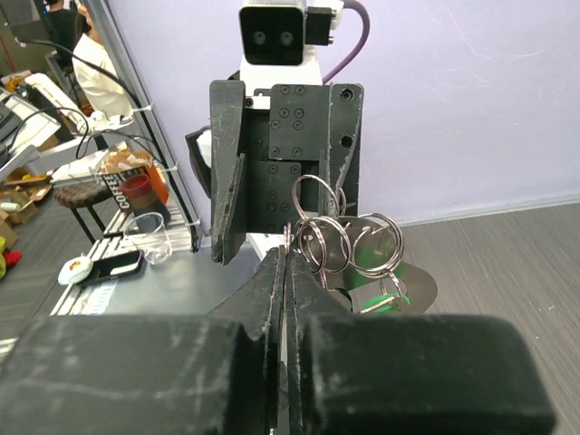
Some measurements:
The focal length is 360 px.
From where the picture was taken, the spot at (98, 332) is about 34mm away.
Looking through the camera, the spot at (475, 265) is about 651mm away.
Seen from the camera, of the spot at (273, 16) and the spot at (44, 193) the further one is the spot at (44, 193).
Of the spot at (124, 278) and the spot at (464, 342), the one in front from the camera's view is the spot at (464, 342).
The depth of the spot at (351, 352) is 32mm.
